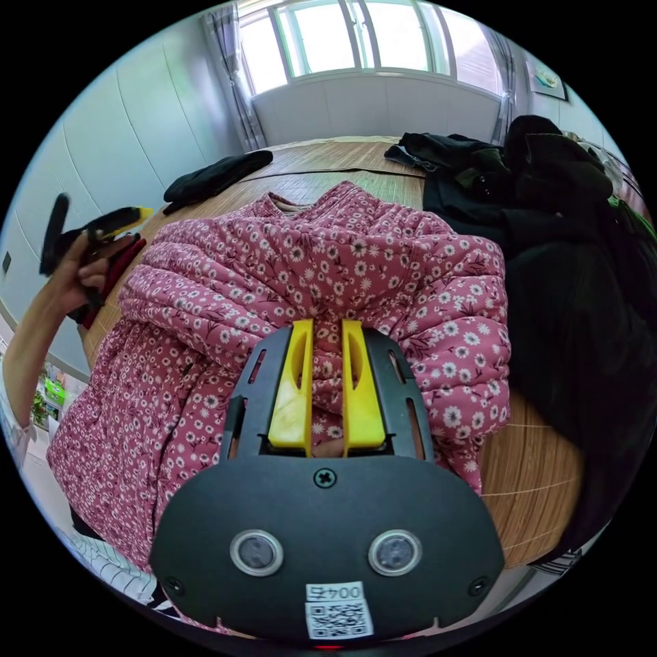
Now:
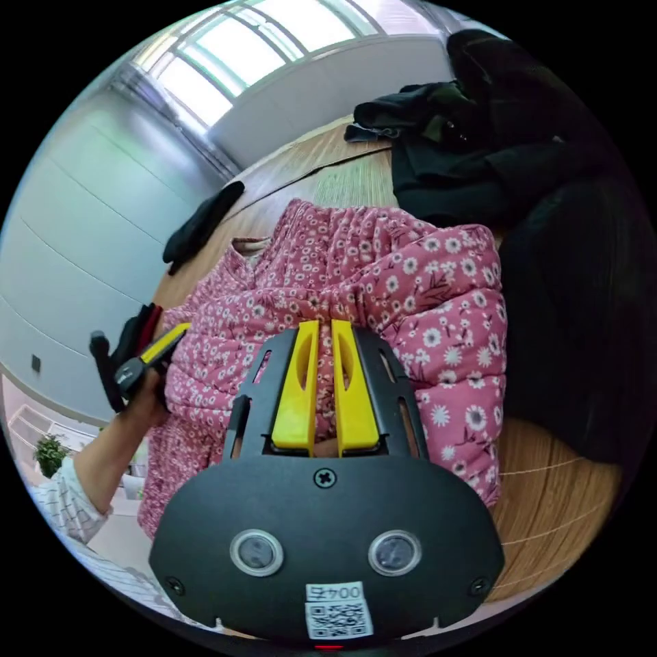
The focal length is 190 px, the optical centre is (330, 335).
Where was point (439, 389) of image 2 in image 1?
[478, 312]
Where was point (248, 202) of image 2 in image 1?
[274, 172]
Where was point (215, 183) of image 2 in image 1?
[237, 147]
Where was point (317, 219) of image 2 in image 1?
[367, 201]
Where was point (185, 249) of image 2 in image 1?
[192, 193]
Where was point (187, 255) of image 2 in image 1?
[192, 200]
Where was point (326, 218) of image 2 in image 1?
[374, 204]
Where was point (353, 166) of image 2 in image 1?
[389, 179]
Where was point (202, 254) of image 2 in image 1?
[212, 202]
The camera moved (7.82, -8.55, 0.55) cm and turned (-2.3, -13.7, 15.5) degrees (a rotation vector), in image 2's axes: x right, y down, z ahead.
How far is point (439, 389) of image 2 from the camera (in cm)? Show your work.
Match in image 1: (478, 312)
Lens distortion: too large to triangulate
Estimated depth ≈ 8.8 cm
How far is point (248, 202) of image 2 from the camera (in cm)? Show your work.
Match in image 1: (274, 172)
Lens distortion: too large to triangulate
Estimated depth ≈ 60.6 cm
